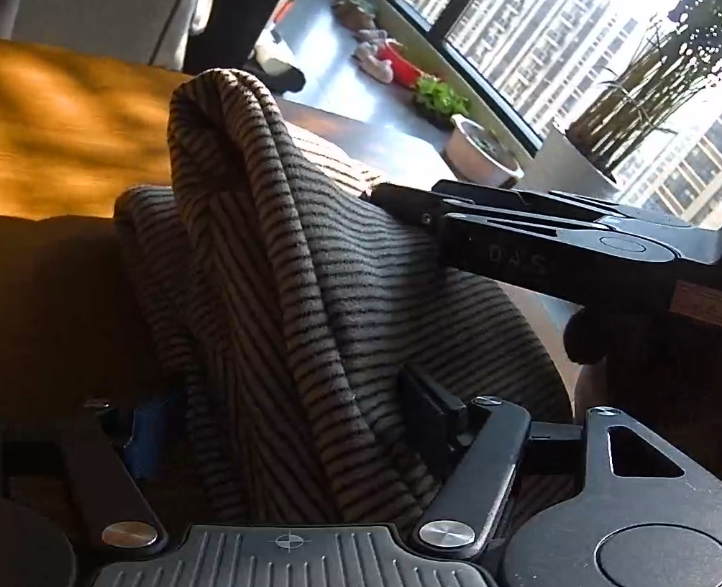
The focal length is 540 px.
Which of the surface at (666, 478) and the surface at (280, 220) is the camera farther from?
the surface at (280, 220)
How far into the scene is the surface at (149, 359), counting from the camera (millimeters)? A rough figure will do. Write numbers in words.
one hundred seventy-nine millimetres
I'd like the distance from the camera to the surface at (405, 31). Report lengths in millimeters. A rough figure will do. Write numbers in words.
two thousand seven hundred fifty-three millimetres
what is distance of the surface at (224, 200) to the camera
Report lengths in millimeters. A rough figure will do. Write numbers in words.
one hundred thirty-eight millimetres
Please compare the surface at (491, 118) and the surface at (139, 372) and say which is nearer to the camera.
the surface at (139, 372)
